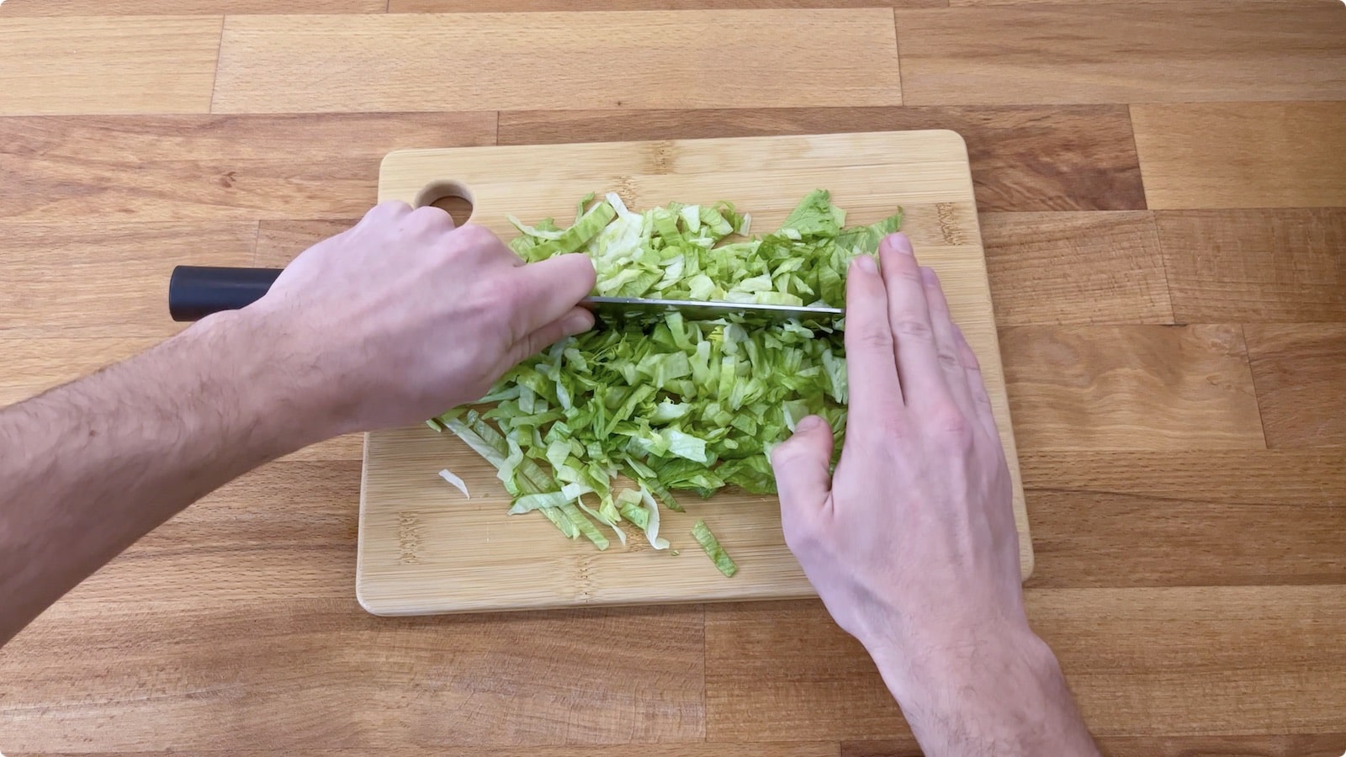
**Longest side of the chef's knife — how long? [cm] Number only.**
32.3

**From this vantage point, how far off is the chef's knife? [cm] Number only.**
46.5

